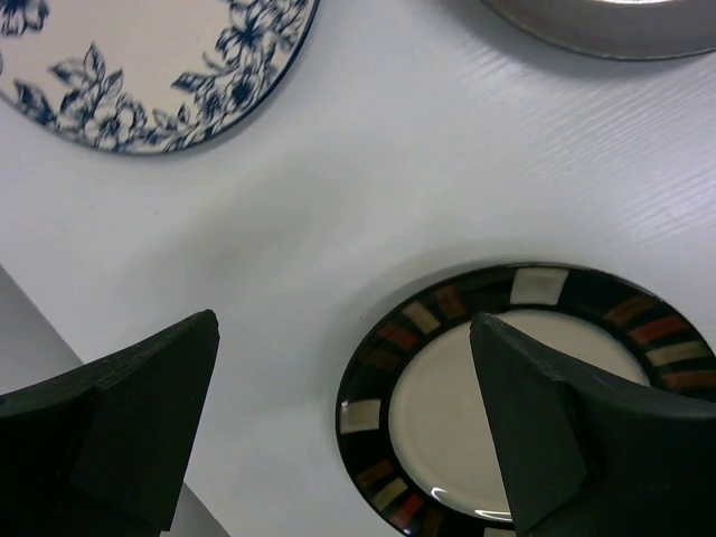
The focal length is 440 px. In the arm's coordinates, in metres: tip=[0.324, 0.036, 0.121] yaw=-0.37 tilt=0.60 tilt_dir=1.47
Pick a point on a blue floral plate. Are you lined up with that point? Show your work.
Blue floral plate: pixel (145, 77)
Going straight down, the gripper lands at: (383, 246)
Gap right in the picture ~ -0.125 m
Gap up in the picture ~ 0.092 m
Picture right, in the arm's axes = (cos(yaw), sin(yaw)) = (cos(-0.37), sin(-0.37)) = (0.932, -0.362)
Picture up, in the arm's axes = (-sin(yaw), cos(yaw)) = (0.362, 0.932)
Move = gap right * picture right + gap up * picture up = -0.125 * (0.932, -0.362) + 0.092 * (0.362, 0.932) = (-0.083, 0.131) m
Goal = tip + move = (0.324, 0.036) + (-0.083, 0.131) = (0.241, 0.167) m
Distance to move = sqrt((-0.083)**2 + 0.131**2) = 0.155 m
Lined up (within 0.02 m)? 0.155 >= 0.02, so no
